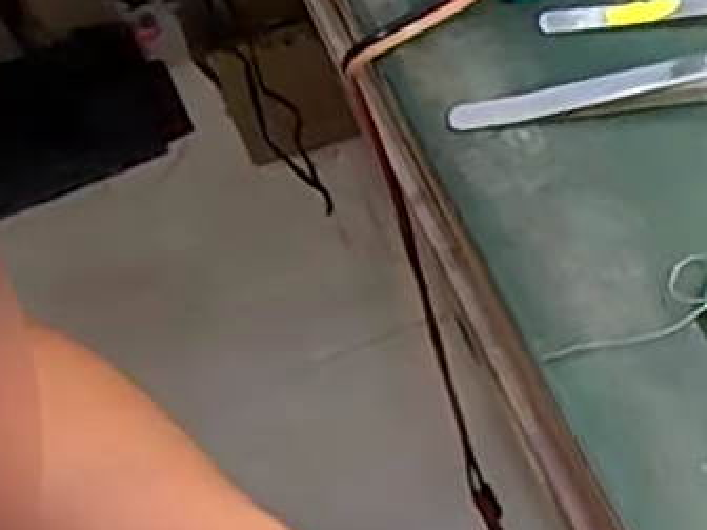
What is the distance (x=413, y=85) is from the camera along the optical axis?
1.225 ft

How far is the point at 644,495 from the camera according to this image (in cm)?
30.3

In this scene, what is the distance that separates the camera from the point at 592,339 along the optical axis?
1.073ft

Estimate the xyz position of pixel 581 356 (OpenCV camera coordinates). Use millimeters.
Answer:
(63, 25, 325)

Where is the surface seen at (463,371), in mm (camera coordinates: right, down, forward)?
(49, 46, 523)

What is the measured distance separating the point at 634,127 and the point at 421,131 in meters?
0.065

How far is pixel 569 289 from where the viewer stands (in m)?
0.336

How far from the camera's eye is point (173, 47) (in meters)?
1.339

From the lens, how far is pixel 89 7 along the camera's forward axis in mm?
1312

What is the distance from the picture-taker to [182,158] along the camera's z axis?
1.316m

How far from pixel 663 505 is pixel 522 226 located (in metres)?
0.091

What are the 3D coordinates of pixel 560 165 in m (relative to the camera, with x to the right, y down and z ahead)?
(0.062, -0.030, 0.355)

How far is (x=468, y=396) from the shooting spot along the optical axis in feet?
1.732

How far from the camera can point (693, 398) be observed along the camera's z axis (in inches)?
12.31
